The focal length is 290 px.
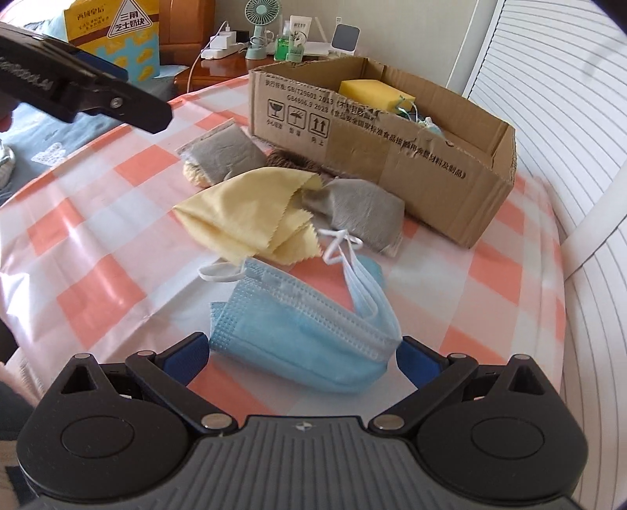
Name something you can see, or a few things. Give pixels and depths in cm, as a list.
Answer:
- yellow cloth [250, 212]: 18.4 cm
- blue face mask [309, 333]: 12.5 cm

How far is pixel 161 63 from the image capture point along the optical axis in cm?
66.7

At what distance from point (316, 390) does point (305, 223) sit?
111 millimetres

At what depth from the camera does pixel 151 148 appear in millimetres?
263

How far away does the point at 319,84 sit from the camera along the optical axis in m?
0.324

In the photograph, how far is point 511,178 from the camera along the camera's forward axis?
17.0cm

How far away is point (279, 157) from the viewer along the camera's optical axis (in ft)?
0.742

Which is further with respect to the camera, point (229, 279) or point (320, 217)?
point (320, 217)

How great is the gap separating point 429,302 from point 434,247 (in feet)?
0.184

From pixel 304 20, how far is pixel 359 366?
76.0 centimetres

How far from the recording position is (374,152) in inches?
8.51

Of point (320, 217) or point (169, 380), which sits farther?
point (320, 217)

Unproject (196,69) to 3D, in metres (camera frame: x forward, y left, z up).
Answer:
(0.584, 0.277, 0.510)

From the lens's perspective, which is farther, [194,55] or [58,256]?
[194,55]

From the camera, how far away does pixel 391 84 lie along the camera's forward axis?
0.367 metres

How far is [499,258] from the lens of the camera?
8.90 inches

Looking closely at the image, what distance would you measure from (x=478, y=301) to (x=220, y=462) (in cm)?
21.0

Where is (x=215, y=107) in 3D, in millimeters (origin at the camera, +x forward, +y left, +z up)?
(326, 116, 210)
